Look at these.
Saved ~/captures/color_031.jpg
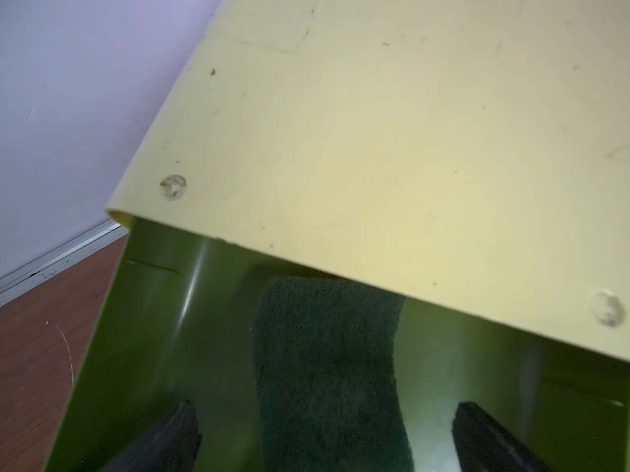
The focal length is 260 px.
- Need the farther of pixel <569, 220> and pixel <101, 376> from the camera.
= pixel <101, 376>
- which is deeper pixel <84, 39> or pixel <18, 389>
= pixel <18, 389>
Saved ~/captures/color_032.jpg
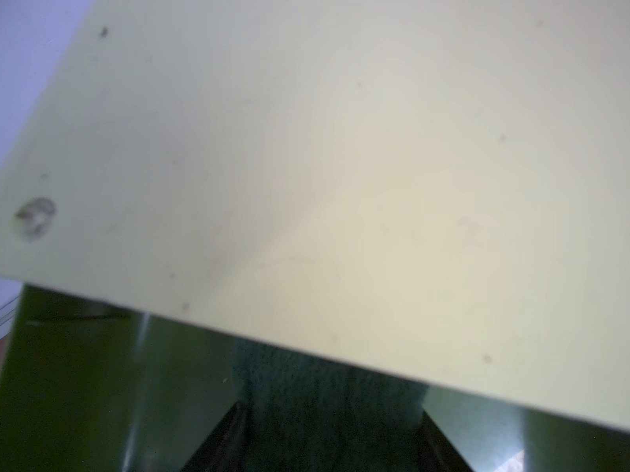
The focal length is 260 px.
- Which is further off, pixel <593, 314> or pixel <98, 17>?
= pixel <98, 17>
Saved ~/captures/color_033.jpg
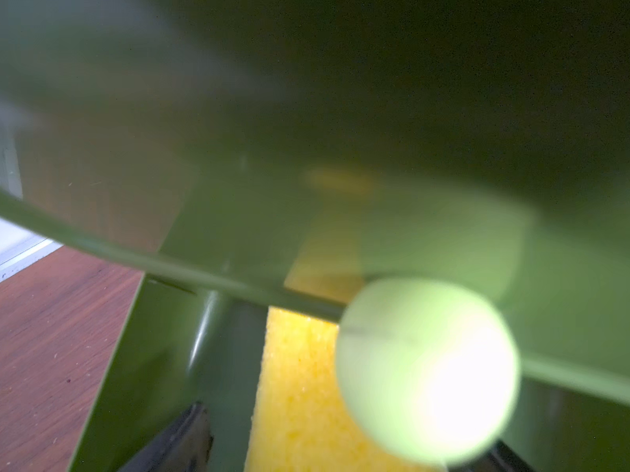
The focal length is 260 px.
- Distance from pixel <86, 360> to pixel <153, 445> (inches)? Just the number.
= 8.5
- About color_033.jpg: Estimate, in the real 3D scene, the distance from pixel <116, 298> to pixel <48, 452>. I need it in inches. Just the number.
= 4.4
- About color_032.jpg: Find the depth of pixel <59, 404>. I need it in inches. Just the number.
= 3.6
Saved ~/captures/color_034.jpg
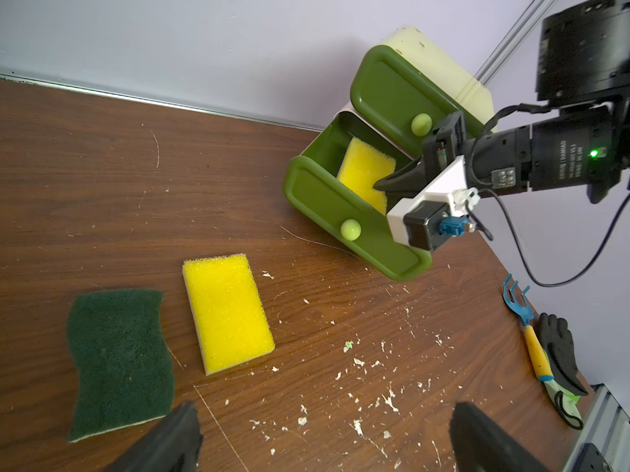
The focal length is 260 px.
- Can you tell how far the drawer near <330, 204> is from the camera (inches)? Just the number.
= 12.4
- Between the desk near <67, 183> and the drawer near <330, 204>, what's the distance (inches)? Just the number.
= 11.8
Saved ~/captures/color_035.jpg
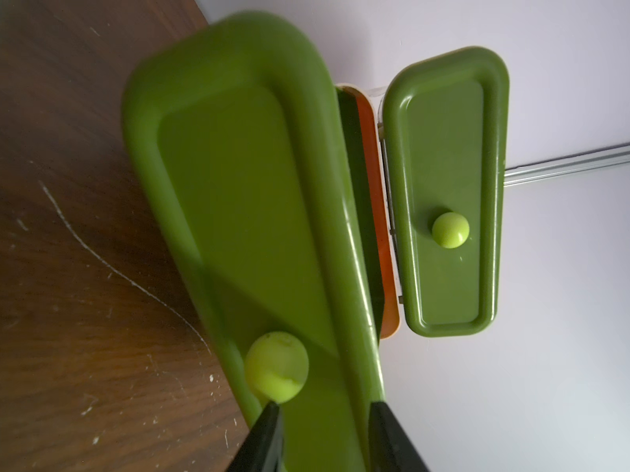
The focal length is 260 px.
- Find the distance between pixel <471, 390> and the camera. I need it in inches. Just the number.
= 22.2
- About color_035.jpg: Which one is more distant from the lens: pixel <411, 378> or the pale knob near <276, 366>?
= pixel <411, 378>
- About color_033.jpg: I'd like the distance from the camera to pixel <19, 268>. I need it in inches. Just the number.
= 10.1
